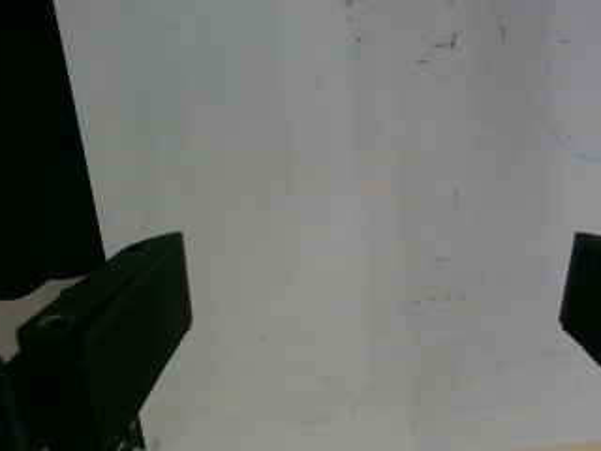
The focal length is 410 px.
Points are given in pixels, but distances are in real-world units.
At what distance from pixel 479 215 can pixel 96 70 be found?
0.263 m

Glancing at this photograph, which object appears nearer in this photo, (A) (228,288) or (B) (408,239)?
(B) (408,239)

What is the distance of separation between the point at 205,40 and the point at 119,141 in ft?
0.283

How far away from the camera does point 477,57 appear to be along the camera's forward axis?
240 millimetres

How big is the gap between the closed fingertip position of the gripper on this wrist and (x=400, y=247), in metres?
0.159

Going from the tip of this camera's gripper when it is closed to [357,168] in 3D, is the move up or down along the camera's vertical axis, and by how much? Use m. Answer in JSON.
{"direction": "up", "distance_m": 0.043}

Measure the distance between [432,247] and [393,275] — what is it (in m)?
0.032

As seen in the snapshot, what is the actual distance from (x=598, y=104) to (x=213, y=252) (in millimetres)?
263

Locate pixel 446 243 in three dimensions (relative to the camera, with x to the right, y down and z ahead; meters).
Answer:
(0.095, 0.012, 0.259)

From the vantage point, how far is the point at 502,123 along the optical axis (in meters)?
0.244

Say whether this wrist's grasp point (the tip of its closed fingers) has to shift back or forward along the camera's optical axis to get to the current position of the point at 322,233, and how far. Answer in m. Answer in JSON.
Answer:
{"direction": "forward", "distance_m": 0.158}

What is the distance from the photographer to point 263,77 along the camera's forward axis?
25.9cm

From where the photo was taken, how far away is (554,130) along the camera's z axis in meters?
0.240

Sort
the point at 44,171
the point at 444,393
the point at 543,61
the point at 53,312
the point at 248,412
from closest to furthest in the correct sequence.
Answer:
1. the point at 53,312
2. the point at 543,61
3. the point at 444,393
4. the point at 248,412
5. the point at 44,171

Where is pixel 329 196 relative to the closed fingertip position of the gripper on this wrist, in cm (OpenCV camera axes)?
(0.0, -2.5, 15.3)

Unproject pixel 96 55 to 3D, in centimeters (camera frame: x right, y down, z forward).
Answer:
(-12.9, -10.8, 27.1)

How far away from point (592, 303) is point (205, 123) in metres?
0.237

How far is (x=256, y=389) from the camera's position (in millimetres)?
290

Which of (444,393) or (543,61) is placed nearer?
(543,61)

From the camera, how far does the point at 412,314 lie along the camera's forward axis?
10.57 inches

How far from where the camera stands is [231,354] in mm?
289

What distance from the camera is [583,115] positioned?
237 millimetres

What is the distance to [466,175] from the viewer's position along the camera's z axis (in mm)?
251

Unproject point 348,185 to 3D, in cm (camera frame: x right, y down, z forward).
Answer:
(3.1, -2.6, 26.2)

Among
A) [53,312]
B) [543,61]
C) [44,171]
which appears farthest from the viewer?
[44,171]

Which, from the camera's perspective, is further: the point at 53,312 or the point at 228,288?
the point at 228,288

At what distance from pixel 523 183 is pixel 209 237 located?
207 millimetres
